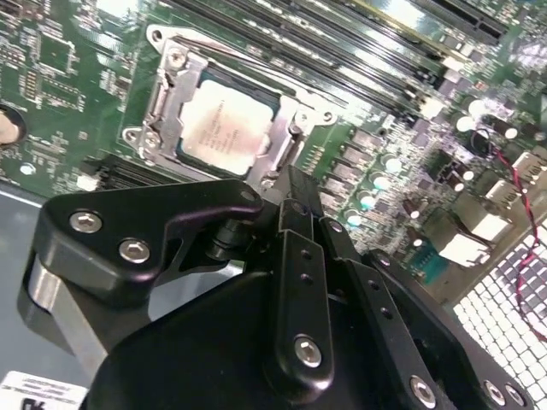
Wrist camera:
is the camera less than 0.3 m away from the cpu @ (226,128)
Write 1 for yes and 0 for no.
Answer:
1
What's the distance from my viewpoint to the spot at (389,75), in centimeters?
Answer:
Around 17.1 cm.
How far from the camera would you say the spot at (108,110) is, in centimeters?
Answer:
Around 18.4 cm.
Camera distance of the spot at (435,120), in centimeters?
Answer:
Around 18.4 cm.
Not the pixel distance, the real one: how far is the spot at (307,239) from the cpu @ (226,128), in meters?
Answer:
Around 0.100 m.
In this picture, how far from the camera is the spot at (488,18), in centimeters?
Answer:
Around 15.1 cm.
